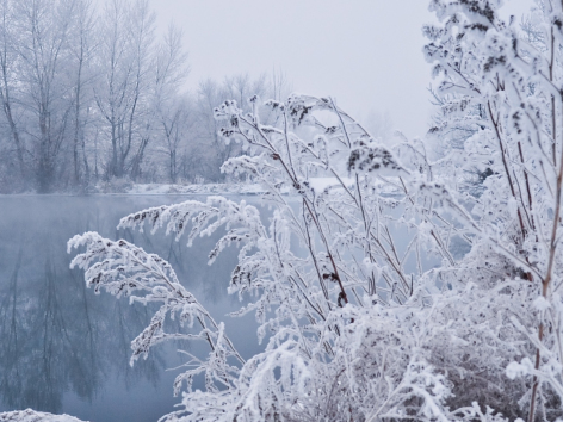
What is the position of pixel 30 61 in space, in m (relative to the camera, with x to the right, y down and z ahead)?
(-12.14, -7.27, 24.66)

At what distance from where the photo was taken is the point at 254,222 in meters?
2.04

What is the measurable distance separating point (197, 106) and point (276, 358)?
3281cm

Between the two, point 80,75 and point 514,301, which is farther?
point 80,75

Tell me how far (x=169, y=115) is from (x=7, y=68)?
8877 millimetres

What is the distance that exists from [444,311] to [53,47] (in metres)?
27.3

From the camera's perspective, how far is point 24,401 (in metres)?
4.69

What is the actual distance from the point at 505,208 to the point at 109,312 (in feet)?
21.1

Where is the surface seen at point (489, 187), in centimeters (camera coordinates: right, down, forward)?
(73, -8, 224)

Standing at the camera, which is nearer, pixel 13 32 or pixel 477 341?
pixel 477 341

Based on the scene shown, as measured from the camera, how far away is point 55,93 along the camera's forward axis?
25.3m

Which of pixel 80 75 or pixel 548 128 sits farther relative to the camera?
pixel 80 75

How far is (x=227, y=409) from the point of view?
1625 mm

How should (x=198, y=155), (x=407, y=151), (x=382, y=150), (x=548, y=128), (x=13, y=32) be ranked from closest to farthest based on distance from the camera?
(x=382, y=150) → (x=548, y=128) → (x=407, y=151) → (x=13, y=32) → (x=198, y=155)

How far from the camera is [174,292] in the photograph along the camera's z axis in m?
2.06

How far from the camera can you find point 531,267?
123cm

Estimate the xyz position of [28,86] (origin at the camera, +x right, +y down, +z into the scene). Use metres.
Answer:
(-12.44, -6.15, 24.99)

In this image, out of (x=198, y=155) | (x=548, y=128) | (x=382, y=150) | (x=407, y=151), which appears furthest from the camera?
(x=198, y=155)

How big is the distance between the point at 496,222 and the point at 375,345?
636 mm

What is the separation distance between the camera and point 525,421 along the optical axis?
1.59m

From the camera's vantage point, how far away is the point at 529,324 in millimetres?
1730

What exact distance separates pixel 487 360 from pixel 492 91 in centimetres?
74

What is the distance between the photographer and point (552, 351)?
1.33m
